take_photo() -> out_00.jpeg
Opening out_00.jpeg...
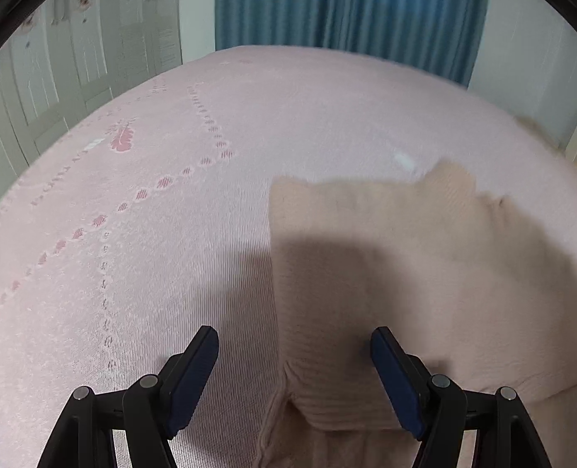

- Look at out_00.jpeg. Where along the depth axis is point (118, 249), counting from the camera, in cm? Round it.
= 17
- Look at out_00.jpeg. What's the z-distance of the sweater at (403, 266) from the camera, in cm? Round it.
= 16
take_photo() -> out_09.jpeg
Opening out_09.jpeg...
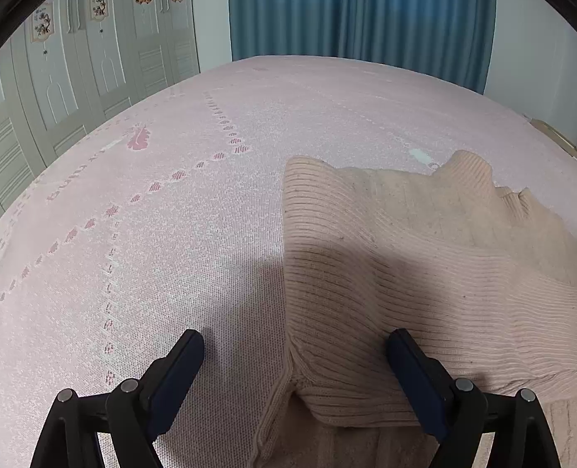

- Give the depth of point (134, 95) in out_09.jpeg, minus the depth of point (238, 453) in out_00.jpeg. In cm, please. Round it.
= 119
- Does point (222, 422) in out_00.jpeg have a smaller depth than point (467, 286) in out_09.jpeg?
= Yes.
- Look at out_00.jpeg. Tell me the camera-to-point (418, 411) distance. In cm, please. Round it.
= 6
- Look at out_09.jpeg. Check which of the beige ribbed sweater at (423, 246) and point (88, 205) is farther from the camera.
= point (88, 205)
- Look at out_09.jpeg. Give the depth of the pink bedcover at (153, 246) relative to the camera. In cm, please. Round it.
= 16
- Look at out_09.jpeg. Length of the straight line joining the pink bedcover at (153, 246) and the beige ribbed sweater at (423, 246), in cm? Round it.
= 18
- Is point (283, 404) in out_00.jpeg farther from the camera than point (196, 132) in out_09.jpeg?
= No.
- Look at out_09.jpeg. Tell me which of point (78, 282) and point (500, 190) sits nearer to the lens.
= point (78, 282)
